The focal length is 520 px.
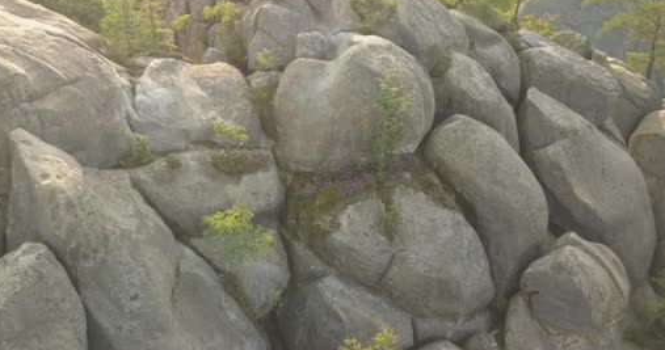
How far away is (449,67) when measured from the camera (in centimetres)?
2699

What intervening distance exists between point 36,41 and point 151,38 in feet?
25.2

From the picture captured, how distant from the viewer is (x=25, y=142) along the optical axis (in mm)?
17099

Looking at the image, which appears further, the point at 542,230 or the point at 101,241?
the point at 542,230

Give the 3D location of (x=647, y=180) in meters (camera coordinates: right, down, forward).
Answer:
(18.10, 0.28, 30.76)

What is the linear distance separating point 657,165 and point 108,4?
1231 inches

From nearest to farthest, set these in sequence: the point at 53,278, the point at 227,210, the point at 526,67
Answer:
the point at 53,278, the point at 227,210, the point at 526,67

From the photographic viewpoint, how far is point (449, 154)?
77.8ft

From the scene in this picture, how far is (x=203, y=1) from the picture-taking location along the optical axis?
30682mm

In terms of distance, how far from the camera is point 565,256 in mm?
22126

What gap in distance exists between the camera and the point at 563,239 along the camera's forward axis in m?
23.8

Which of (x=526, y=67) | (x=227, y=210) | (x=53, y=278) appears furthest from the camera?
(x=526, y=67)

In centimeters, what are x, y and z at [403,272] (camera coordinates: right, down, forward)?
(283, 389, 2110)

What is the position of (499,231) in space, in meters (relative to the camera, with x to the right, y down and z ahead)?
(7.37, 2.49, 23.45)

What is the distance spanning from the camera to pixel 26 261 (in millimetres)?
15123

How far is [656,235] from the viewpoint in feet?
92.2

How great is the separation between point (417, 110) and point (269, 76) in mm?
7160

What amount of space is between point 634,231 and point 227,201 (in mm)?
20124

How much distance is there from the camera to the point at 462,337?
2256cm

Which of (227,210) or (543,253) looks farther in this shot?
(543,253)

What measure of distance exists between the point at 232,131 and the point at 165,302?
24.2 ft

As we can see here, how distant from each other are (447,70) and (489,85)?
2314 millimetres

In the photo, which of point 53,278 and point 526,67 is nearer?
point 53,278
